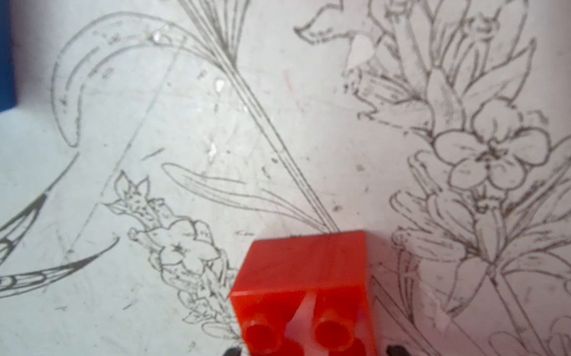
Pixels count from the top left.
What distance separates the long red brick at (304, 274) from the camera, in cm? ~8.1 cm
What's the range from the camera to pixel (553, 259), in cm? ~8.2 cm
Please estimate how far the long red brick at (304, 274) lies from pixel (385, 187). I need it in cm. ~2.7 cm
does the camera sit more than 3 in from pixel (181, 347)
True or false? true
